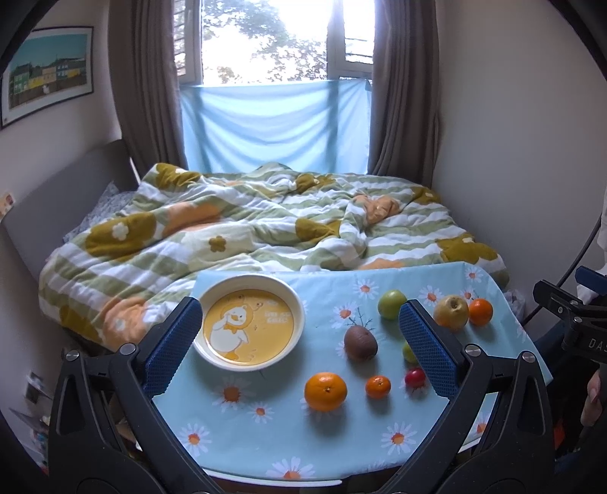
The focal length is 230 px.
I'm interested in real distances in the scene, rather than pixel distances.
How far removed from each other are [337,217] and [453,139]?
2.875ft

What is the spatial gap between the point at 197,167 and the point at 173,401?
5.296ft

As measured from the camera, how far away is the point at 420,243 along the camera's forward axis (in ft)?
2.719

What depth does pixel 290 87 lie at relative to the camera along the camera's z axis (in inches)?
52.19

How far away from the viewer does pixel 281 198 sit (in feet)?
3.842

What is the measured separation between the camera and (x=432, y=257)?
706mm

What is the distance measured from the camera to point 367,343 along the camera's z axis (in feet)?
1.050

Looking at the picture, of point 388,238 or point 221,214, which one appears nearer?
point 388,238

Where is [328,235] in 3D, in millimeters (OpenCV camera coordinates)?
(96, 11, 857)

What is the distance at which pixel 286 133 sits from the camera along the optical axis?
4.912ft

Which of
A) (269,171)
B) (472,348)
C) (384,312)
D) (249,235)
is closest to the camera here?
(472,348)

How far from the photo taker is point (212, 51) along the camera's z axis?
1.150 meters

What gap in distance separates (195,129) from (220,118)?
0.200 metres

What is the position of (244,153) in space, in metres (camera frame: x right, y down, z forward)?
(-0.403, -0.556, 1.551)

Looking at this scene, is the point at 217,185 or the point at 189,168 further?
the point at 189,168

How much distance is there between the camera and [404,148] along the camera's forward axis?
140.1cm

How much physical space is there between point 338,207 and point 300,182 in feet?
1.000

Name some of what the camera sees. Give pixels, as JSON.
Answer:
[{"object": "table", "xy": [342, 448]}]
